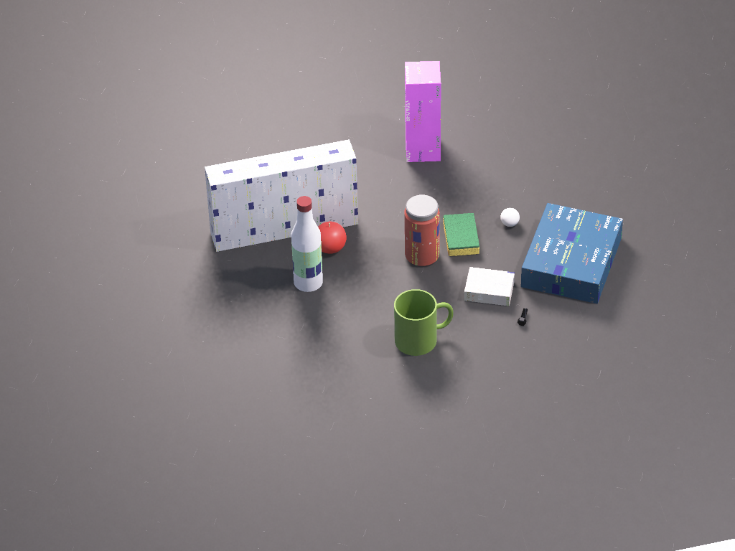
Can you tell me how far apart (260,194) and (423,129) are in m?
0.418

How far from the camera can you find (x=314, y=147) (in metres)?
5.231

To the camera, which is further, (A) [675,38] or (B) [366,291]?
(A) [675,38]

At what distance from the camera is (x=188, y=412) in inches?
196.25

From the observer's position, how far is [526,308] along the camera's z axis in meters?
5.146

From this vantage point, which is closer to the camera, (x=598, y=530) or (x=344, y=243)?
(x=598, y=530)

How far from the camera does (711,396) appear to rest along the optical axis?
16.363ft

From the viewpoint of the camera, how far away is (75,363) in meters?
5.081

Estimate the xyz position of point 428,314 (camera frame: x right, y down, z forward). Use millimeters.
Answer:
(124, 79, 5096)

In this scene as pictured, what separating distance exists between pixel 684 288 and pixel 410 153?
681 millimetres

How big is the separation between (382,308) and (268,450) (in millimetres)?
435

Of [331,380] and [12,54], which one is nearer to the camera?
[331,380]

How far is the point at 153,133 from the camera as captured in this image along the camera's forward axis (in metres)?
5.554

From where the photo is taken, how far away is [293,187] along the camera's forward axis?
521.9 cm

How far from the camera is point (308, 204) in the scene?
505.6 cm

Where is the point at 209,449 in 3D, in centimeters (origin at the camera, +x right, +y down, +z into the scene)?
(-30.8, 33.8, 491.7)

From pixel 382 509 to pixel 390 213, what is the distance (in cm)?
80.4
